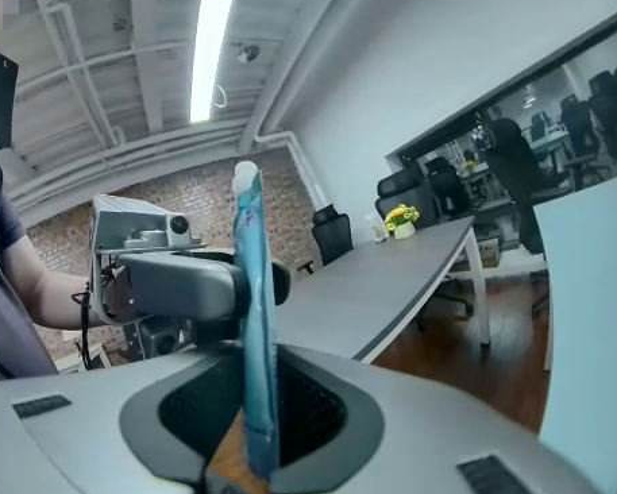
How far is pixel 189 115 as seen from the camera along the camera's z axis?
1361mm

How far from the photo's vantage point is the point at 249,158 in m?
2.624

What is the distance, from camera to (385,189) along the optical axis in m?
1.811

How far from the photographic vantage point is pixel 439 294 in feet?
5.045

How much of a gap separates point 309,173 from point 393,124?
1.153 meters

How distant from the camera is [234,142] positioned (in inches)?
99.46

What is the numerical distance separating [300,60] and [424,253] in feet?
6.269

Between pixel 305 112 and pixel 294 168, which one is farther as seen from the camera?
pixel 294 168

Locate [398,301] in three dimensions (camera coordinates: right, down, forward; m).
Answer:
(0.254, 0.151, 0.562)

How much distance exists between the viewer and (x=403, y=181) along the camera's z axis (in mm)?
1704

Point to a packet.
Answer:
[253, 298]

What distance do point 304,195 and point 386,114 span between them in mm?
1598

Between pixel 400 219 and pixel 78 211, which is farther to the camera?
pixel 78 211

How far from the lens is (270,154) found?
2.820m

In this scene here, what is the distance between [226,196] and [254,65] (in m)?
1.616

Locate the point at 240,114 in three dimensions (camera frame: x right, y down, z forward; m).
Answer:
(-0.852, -1.838, 2.362)

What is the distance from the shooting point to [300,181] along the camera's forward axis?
3.011 metres

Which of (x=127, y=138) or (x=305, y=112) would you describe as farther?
(x=305, y=112)
